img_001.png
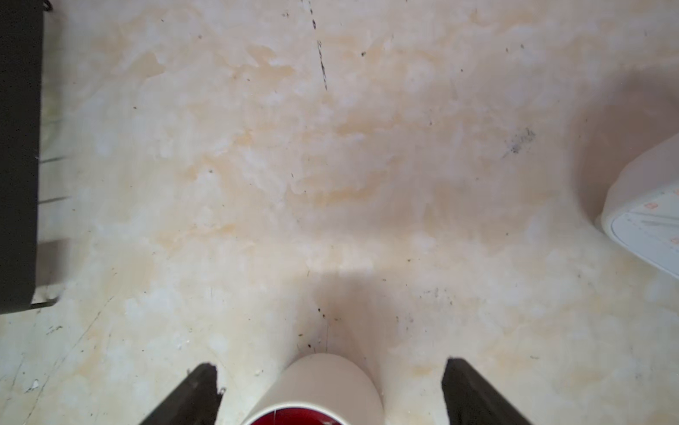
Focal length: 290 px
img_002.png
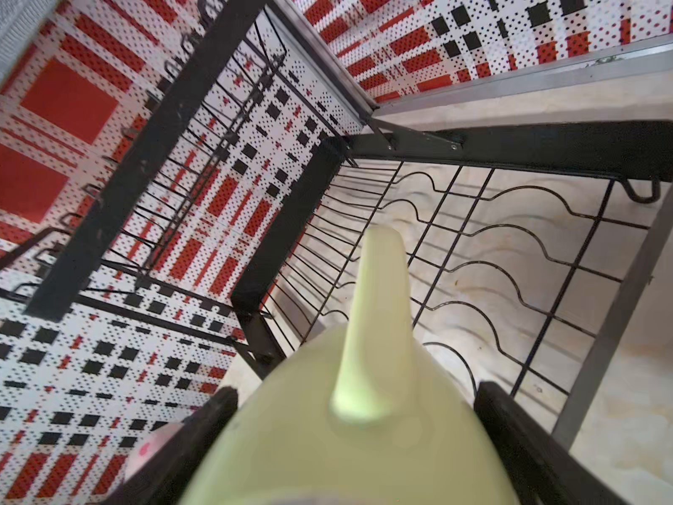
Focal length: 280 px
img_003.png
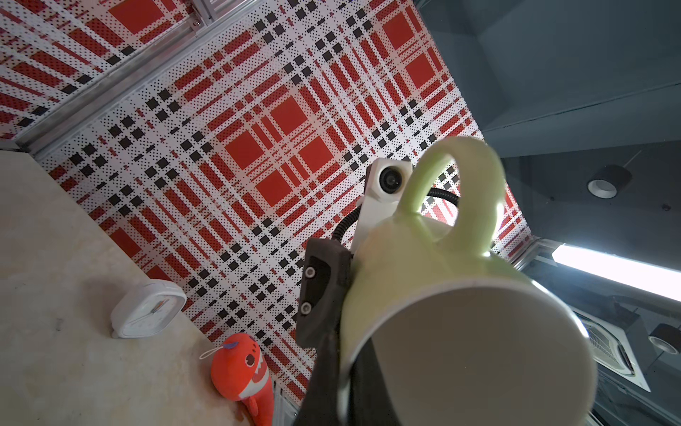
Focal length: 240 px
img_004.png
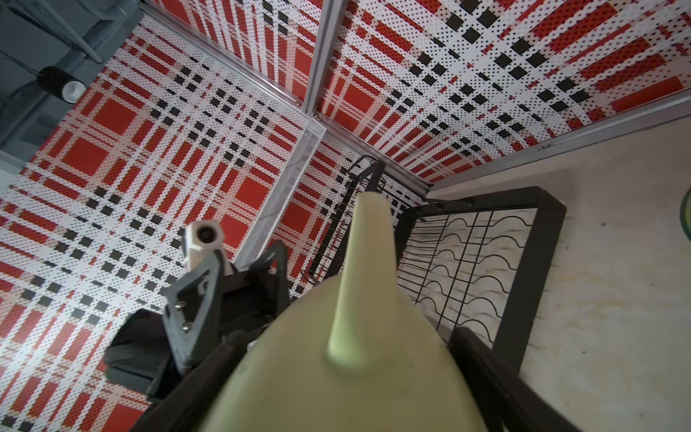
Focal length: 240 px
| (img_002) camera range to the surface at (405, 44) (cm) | 41.9 |
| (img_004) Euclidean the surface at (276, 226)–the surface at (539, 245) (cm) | 61.1 |
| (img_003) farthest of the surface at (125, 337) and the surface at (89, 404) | surface at (125, 337) |
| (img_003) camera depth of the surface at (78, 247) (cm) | 44.3 |
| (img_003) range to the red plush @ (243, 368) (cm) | 48.4 |
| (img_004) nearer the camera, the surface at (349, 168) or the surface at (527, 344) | surface at (527, 344) |
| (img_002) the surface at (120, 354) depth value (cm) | 47.9 |
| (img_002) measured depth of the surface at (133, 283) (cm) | 46.7 |
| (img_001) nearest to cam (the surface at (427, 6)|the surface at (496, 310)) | surface at (496, 310) |
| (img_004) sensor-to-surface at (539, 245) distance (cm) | 31.7 |
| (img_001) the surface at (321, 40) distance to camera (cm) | 26.0 |
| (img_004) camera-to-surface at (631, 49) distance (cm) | 32.2 |
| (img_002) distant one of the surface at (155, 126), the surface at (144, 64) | surface at (144, 64) |
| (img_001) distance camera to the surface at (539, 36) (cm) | 24.1 |
